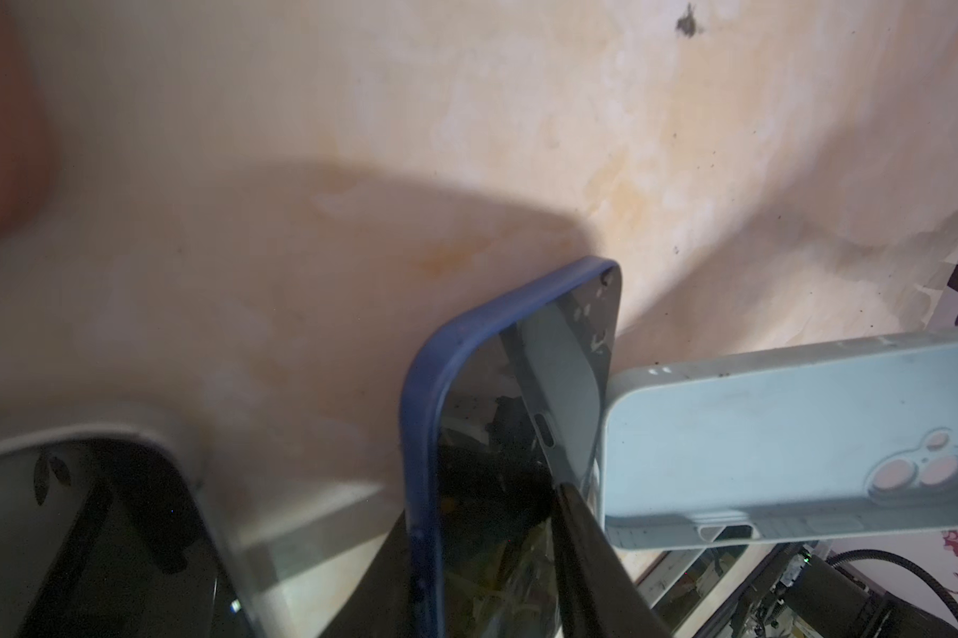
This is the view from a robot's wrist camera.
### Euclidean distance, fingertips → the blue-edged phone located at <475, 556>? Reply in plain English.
Measured from the fingertips, the blue-edged phone located at <475, 556> is 0.6 in away.

